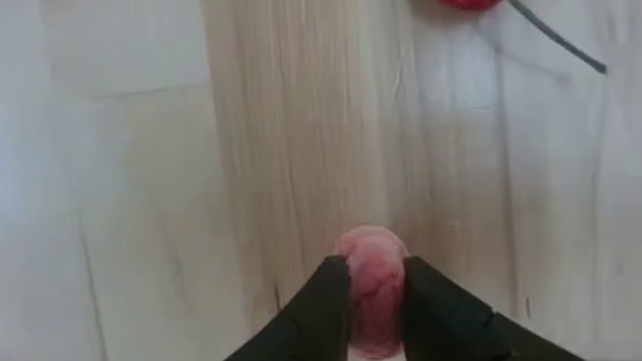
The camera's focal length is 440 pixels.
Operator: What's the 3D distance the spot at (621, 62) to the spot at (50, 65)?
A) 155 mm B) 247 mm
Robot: A
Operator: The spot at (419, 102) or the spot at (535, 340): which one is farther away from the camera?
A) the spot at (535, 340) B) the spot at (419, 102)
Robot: B
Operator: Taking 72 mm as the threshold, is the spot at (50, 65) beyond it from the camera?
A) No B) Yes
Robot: B
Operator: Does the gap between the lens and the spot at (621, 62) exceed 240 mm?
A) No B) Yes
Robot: A
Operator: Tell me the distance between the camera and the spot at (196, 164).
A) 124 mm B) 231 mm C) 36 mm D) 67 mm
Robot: A
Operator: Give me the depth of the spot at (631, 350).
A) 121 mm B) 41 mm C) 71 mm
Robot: A
